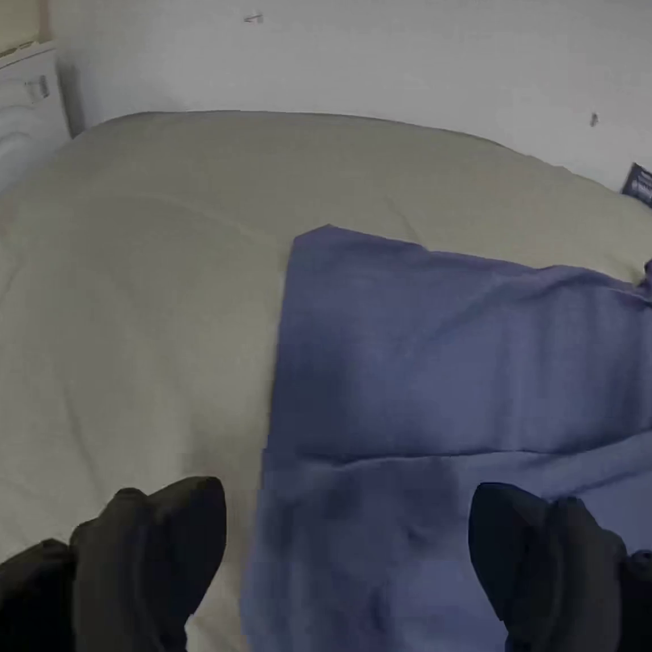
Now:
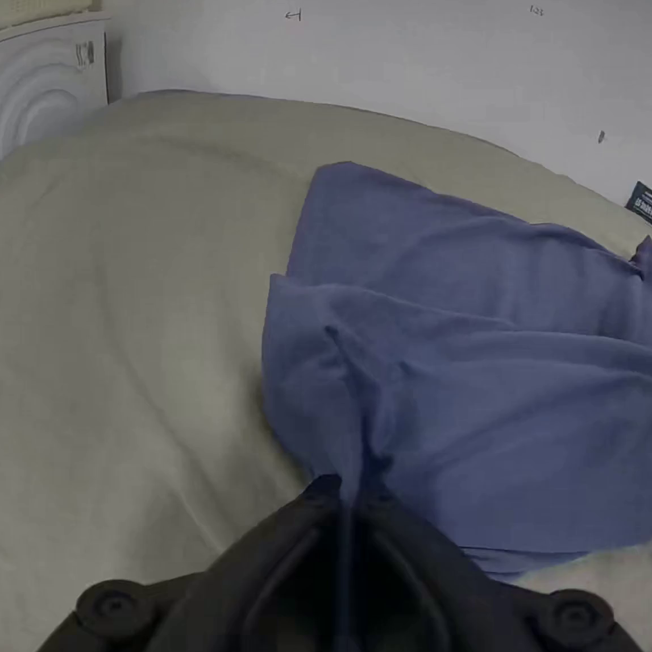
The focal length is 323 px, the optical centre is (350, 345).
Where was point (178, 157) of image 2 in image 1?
[138, 233]
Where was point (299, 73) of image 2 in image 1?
[267, 84]
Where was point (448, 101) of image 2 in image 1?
[429, 98]
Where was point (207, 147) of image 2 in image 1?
[169, 213]
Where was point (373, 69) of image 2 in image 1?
[345, 71]
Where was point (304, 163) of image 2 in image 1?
[279, 227]
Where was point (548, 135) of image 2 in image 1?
[537, 124]
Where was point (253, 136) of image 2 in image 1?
[219, 186]
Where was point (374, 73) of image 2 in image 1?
[346, 75]
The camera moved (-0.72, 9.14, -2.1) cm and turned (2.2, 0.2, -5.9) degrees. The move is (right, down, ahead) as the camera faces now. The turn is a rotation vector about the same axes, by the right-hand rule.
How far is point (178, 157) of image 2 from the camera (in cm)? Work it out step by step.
In image 1: (138, 233)
Lens distortion: too large to triangulate
Estimated depth ≈ 29.7 cm
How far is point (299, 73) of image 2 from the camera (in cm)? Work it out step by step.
In image 1: (267, 84)
Lens distortion: too large to triangulate
Estimated depth ≈ 70.1 cm
